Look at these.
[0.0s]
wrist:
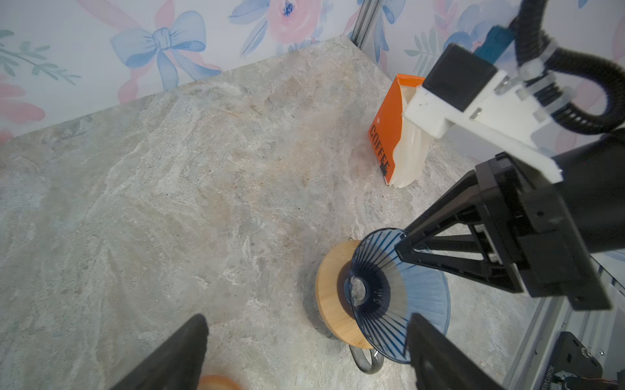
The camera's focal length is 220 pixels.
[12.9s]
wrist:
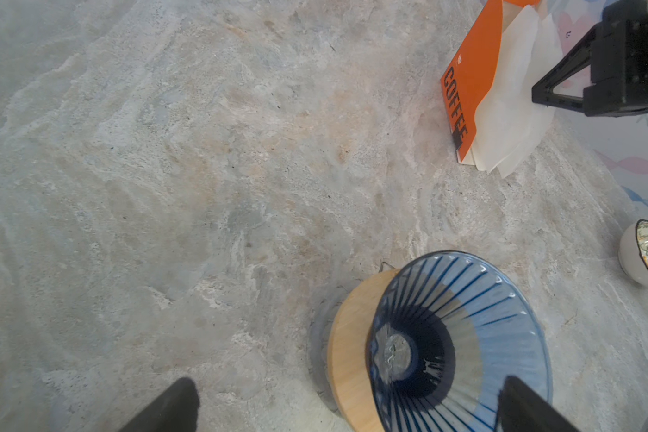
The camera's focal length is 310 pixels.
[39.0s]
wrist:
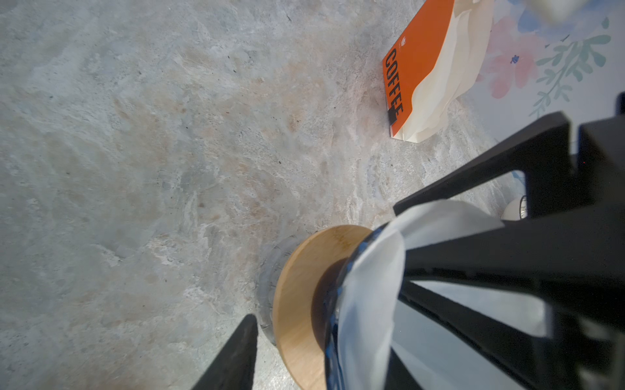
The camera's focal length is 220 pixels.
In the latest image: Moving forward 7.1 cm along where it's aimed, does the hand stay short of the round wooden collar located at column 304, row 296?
no
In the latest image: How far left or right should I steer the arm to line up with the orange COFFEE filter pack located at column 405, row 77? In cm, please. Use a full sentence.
With respect to the gripper tips, the lateral displacement of the orange COFFEE filter pack located at column 405, row 77 is 14 cm to the right.
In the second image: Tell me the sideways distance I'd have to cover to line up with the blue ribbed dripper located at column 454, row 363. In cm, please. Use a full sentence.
The sideways correction needed to align the end effector with the blue ribbed dripper located at column 454, row 363 is 7 cm to the right.
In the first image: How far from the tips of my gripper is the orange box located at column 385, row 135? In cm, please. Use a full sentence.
The distance separating the orange box located at column 385, row 135 from the fingertips is 39 cm.
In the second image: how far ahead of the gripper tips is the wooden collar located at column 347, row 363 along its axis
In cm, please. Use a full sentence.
The along-axis distance from the fingertips to the wooden collar located at column 347, row 363 works out to 6 cm.
